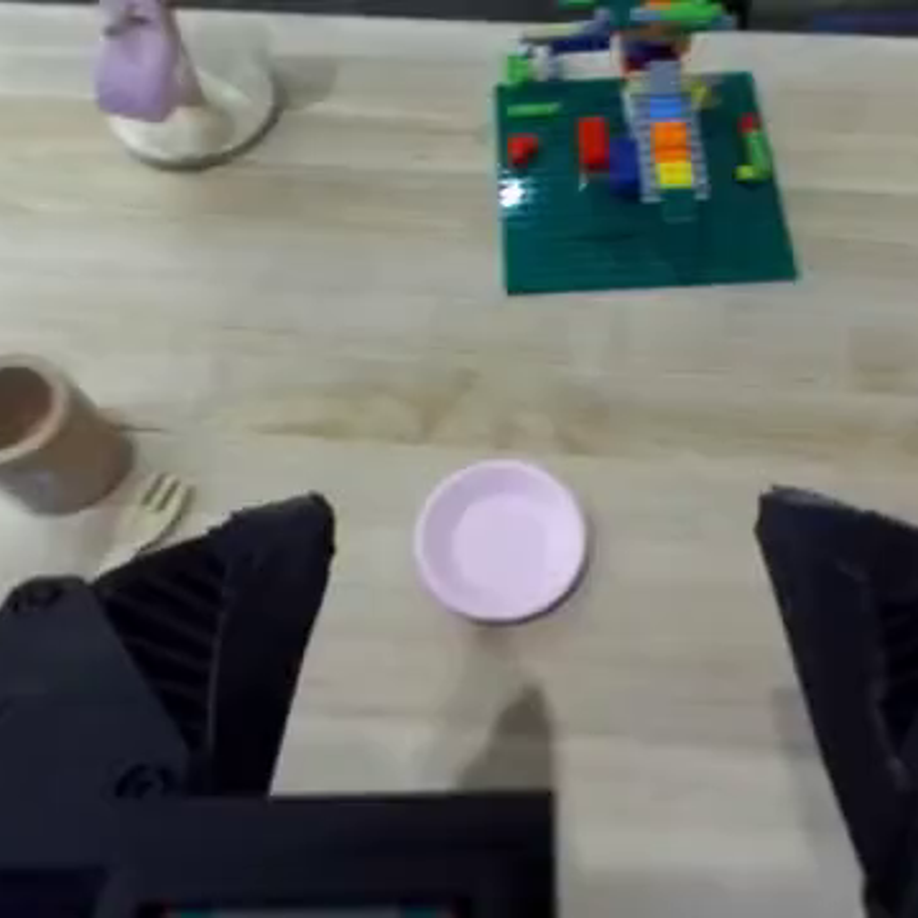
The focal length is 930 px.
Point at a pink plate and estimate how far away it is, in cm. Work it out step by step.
Pixel: (501, 539)
Edge pixels: (414, 541), (590, 541)
Apparent size = 590 - 414 = 176 px
Actual size ≈ 8.2 cm
Distance from the camera = focal length × actual size / apparent size = 930 × 8.2 / 176 = 43.3 cm
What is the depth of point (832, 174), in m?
0.541
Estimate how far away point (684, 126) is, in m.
0.463
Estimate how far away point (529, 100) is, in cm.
56.7
